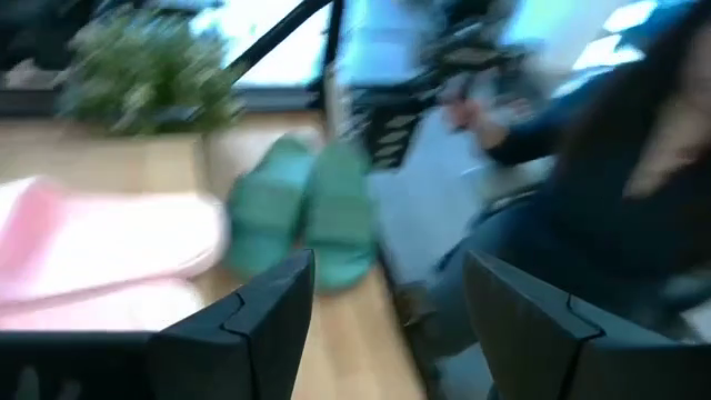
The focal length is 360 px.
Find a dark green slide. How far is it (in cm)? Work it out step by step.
Position in the image: (268, 195)
Endpoints: (229, 199), (299, 214)
Span in the image = sqrt((299 - 229)**2 + (214 - 199)**2) = 72 px
True span ~ 9.7 cm
Distance = focal length * true span / span in the image = 360 * 9.7 / 72 = 48.5 cm
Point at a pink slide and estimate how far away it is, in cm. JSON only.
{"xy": [100, 250], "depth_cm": 28.1}
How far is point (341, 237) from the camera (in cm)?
48.8
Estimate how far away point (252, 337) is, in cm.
6.1
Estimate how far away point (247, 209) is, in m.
0.475
